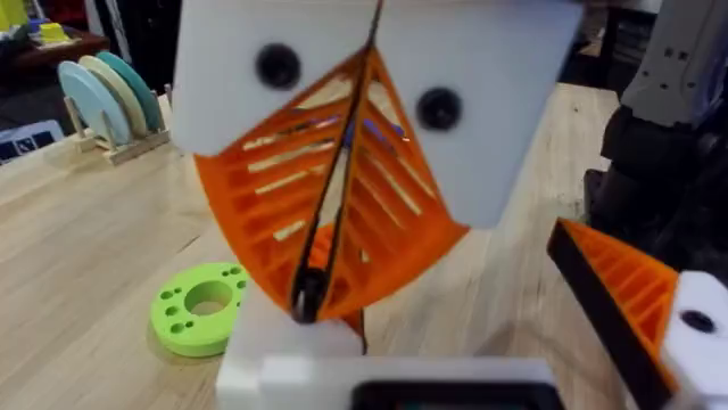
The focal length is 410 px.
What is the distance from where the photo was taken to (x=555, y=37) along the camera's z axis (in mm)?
104

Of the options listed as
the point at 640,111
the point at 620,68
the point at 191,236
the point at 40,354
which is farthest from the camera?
the point at 620,68

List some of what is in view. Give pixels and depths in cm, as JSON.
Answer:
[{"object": "bare white holder", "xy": [279, 341], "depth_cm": 12.8}, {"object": "plate rack", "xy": [117, 153], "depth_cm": 54.0}]

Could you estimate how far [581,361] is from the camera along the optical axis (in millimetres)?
328

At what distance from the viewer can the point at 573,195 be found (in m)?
0.52

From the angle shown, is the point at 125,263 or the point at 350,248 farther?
the point at 125,263

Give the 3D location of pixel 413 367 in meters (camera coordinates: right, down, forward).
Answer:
(0.011, 0.033, 0.086)

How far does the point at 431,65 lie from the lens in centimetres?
11.0

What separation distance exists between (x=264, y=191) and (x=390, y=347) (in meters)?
0.23

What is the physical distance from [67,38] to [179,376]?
1.57 m

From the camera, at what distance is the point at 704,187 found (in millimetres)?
357

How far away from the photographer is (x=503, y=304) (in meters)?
0.37

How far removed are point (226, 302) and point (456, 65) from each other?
0.31 metres

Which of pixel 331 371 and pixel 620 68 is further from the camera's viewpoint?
pixel 620 68

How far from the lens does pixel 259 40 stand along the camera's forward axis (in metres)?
0.11

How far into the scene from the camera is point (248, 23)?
0.351 feet

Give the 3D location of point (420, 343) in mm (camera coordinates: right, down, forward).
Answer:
(48, 109, 336)

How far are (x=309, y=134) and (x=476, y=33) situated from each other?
52mm
